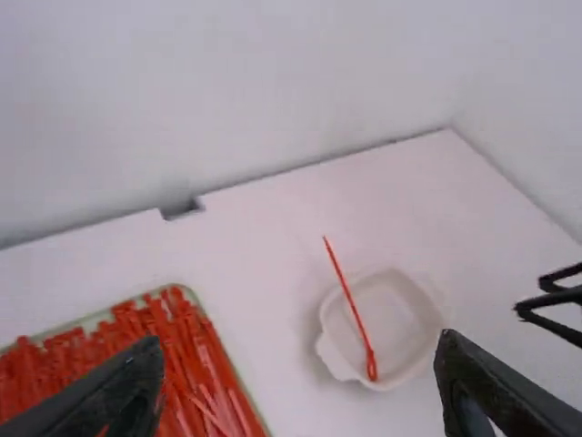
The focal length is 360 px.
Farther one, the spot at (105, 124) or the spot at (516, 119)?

the spot at (516, 119)

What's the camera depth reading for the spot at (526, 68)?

32.8 inches

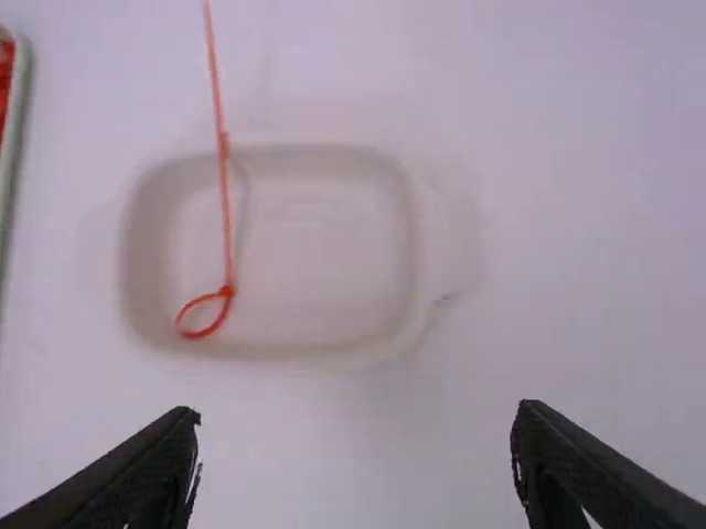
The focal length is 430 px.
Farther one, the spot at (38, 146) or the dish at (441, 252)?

the spot at (38, 146)

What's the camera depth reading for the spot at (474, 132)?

11.8 inches

